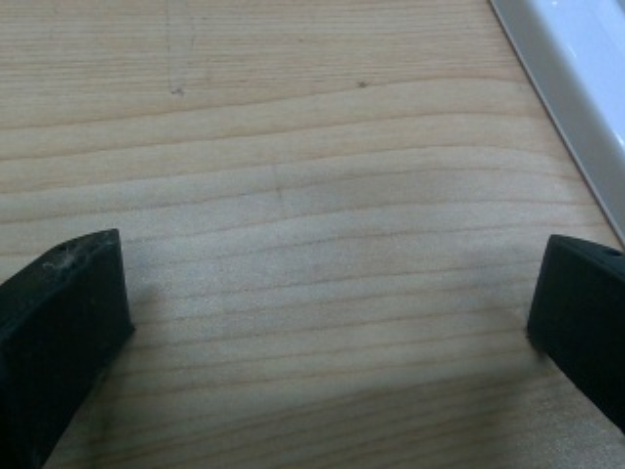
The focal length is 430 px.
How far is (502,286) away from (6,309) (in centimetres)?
10.0

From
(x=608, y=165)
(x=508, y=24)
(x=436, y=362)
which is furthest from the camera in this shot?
(x=508, y=24)

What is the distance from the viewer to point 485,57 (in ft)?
0.445

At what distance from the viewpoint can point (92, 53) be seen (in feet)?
0.423

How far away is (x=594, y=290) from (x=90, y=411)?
99 millimetres

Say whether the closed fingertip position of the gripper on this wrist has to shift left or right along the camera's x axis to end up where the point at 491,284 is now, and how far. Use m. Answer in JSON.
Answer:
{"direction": "right", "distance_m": 0.039}

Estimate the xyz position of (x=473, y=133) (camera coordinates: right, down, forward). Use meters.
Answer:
(0.045, -0.028, 0.122)

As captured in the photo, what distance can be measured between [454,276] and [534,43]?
0.269 ft

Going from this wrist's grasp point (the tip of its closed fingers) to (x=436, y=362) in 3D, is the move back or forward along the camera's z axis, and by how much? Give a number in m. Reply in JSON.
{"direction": "back", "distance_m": 0.019}

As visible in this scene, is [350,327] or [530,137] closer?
[350,327]

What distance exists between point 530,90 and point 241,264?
10.1 cm

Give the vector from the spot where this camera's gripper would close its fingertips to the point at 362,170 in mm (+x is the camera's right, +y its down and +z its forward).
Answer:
(10, -25, 1)

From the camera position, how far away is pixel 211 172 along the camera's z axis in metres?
0.113

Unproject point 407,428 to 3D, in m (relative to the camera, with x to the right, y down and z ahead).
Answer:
(0.019, 0.040, 0.089)

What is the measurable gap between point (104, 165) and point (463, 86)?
107mm

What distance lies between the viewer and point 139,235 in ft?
0.341

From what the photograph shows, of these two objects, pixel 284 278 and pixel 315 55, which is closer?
pixel 284 278

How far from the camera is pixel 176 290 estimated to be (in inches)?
3.88

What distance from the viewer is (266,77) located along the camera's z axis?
0.128 m

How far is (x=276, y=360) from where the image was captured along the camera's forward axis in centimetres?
9.3

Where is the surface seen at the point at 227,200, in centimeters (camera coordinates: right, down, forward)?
(-2.2, -0.9, 10.9)

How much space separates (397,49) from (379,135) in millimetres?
35

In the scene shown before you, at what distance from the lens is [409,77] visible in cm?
13.0

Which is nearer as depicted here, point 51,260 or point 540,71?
point 51,260

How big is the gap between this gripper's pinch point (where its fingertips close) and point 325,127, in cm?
3.8

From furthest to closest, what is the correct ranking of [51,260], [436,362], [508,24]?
[508,24] → [436,362] → [51,260]

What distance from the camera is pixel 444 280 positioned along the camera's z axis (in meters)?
0.103
